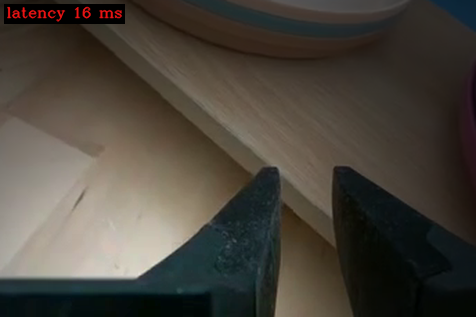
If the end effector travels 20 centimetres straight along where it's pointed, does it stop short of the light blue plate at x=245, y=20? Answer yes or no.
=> No.
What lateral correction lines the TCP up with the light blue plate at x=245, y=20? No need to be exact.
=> Left by 2 centimetres.
